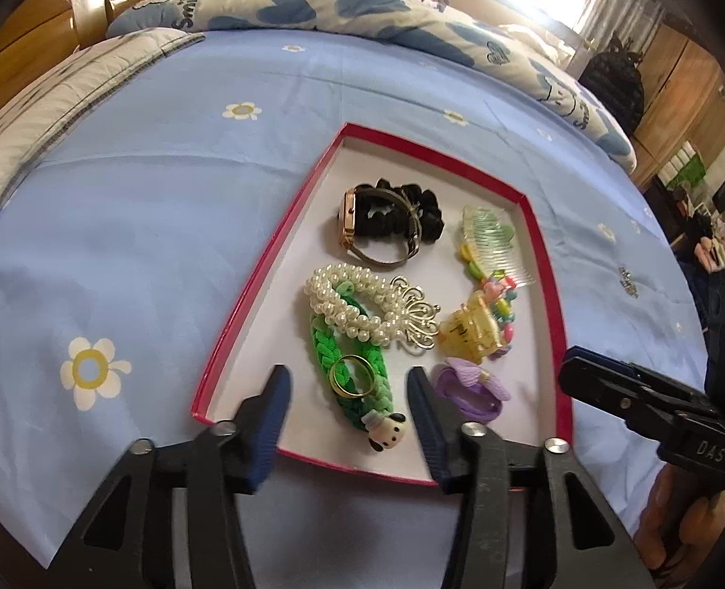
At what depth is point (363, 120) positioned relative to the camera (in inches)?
12.35

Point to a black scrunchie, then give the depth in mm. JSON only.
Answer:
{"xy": [409, 208], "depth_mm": 208}

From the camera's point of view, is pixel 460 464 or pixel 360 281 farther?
pixel 360 281

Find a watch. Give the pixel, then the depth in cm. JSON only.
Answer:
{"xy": [356, 223], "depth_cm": 19.8}

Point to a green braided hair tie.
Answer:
[380,373]

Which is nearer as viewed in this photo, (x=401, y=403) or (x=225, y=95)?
(x=401, y=403)

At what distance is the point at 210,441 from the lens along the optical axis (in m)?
0.07

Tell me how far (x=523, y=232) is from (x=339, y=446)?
10.48 inches

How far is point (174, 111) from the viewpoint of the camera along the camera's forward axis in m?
0.25

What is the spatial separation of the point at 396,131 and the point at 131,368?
13.85 inches

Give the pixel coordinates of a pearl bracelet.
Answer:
[347,304]

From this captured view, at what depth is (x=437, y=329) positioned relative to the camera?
0.18 meters

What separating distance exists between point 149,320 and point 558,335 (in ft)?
0.91

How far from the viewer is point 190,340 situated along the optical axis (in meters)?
0.14

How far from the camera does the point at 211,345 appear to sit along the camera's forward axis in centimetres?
14.3

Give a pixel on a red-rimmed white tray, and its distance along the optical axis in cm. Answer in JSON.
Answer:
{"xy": [266, 281], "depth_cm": 16.4}

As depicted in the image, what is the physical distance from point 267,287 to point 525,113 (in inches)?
31.13

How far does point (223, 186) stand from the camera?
0.21 meters

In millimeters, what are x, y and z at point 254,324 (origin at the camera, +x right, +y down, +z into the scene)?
(-61, 17, 156)

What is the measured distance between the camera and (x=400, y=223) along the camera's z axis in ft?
0.69

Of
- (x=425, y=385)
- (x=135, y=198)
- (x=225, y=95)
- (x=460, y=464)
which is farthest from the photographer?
(x=225, y=95)

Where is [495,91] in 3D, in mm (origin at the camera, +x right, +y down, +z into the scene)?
(366, -545, 592)
